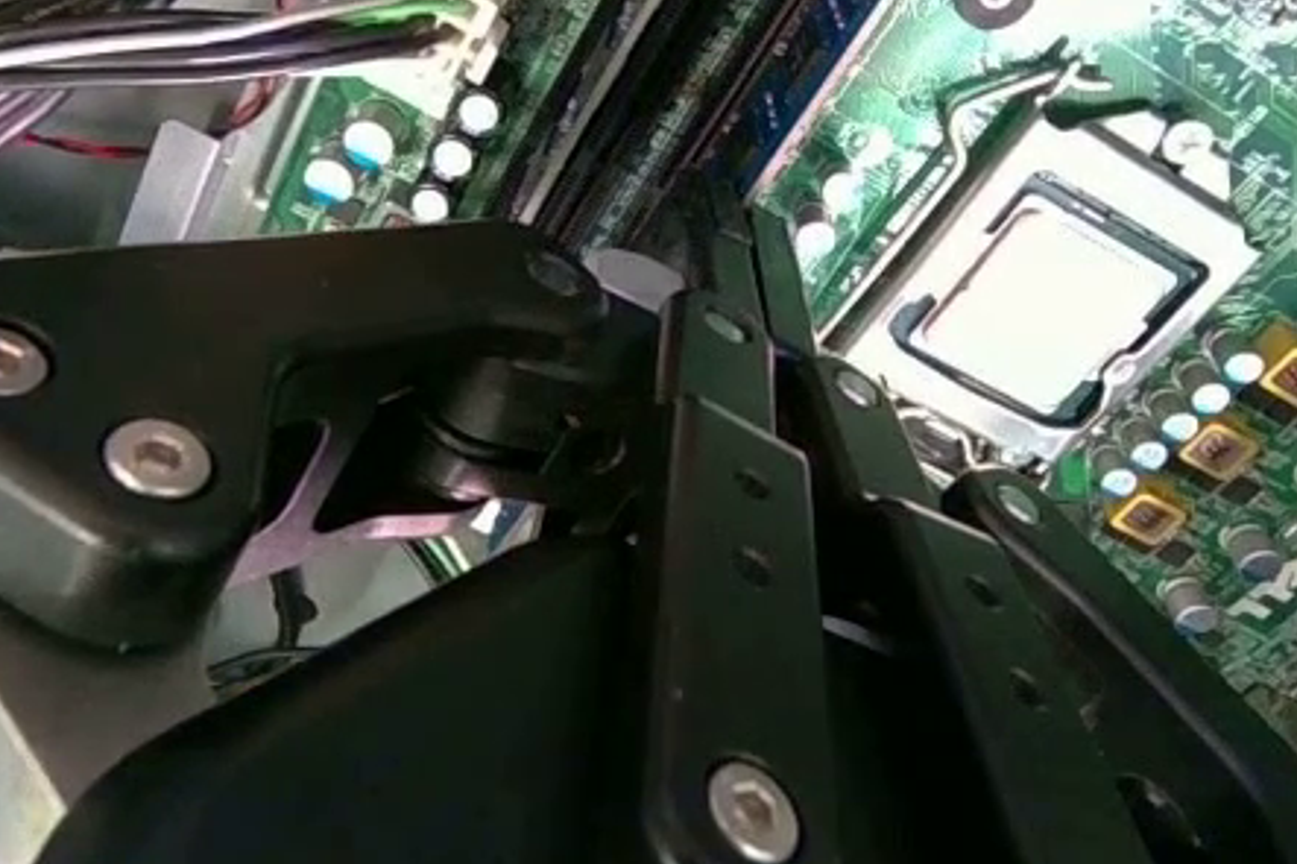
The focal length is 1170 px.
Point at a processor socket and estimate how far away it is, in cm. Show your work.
Pixel: (1067, 259)
Edge pixels: (944, 415), (1159, 148)
Size in pixels = sqrt((1159 - 944)^2 + (415 - 148)^2) = 343 px
Physical size ≈ 5.6 cm
Distance = focal length * physical size / size in pixels = 1170 * 5.6 / 343 = 19.1 cm
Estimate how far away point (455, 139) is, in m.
0.173
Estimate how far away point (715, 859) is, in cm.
6.1
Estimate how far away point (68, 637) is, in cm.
7.2
